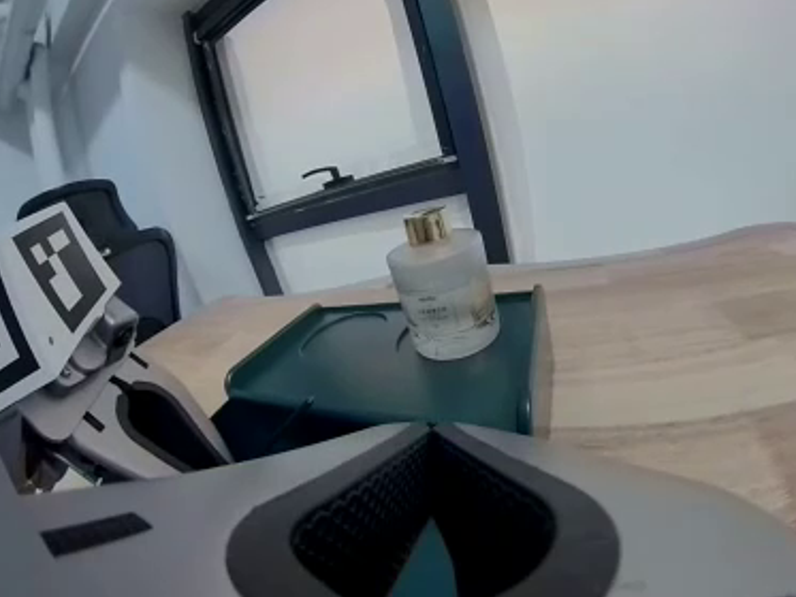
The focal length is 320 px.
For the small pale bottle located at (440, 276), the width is 5.8 centimetres.
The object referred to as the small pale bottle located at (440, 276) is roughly 9.7 centimetres long.
